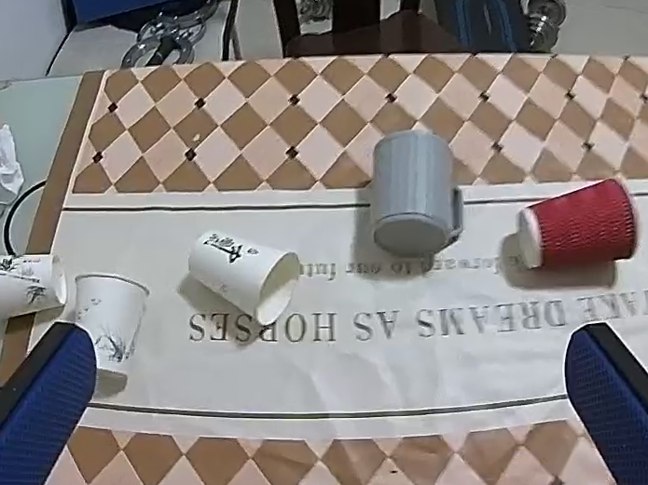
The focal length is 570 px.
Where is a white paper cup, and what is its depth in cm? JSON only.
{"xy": [247, 274], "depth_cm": 49.1}
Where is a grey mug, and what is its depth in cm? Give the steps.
Location: (413, 194)
Endpoints: (416, 129), (416, 255)
Size in pixels = 255 - 129 = 126 px
Physical size ≈ 12.3 cm
Distance = focal length × physical size / size in pixels = 570 × 12.3 / 126 = 55.6 cm
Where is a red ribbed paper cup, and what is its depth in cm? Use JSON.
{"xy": [589, 223], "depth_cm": 50.4}
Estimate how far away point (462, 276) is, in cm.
55.2
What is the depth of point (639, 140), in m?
0.654
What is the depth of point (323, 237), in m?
0.586
